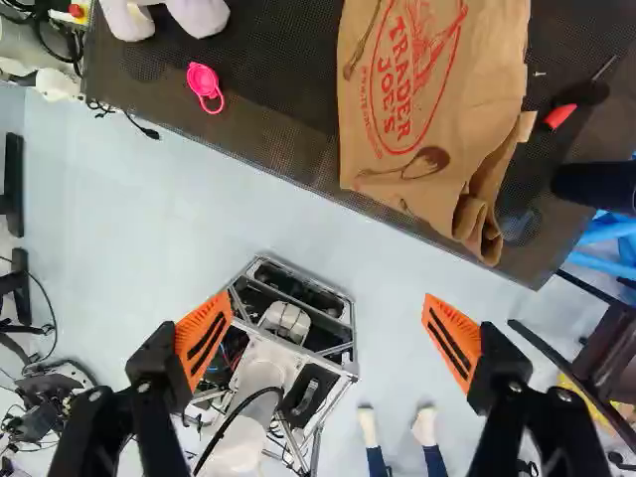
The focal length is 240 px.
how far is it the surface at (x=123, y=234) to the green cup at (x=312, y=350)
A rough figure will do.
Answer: Not visible.
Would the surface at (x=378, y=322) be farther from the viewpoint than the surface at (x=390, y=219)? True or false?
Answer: True.
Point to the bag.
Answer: (x=427, y=108)
